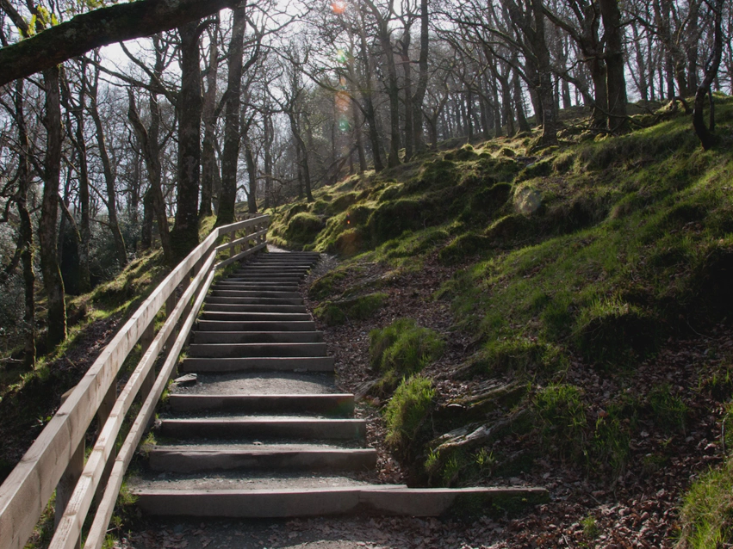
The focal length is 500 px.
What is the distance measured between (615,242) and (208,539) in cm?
532

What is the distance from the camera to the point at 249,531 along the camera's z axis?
11.1 feet

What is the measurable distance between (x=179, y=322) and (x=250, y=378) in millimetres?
1696

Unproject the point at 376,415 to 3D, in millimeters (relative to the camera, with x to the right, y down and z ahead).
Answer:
(107, 1504, 5305)

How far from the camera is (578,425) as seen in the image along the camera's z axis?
3.89 metres

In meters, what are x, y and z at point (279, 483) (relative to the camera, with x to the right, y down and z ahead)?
(-0.69, 1.65, 3.90)

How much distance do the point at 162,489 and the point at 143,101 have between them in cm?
2018

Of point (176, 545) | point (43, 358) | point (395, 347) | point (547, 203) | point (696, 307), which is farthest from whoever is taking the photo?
point (43, 358)

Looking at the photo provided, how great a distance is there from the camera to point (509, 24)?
21104 mm

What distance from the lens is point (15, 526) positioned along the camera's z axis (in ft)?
5.13

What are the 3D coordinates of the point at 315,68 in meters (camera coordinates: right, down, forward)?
(-1.58, -6.38, 15.33)

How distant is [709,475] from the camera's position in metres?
3.05

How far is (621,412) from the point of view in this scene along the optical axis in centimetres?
385

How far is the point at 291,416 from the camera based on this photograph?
5.09 meters

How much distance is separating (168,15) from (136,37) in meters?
0.26

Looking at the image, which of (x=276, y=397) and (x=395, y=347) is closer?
(x=276, y=397)

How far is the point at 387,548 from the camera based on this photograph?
3.28 m

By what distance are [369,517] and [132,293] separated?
11098 mm

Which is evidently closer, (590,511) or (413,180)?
(590,511)

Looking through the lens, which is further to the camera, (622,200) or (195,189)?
(195,189)

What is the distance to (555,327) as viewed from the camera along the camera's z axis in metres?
5.06

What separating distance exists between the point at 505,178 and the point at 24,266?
426 inches

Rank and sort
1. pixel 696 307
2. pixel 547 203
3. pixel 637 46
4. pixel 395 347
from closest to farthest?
pixel 696 307 → pixel 395 347 → pixel 547 203 → pixel 637 46
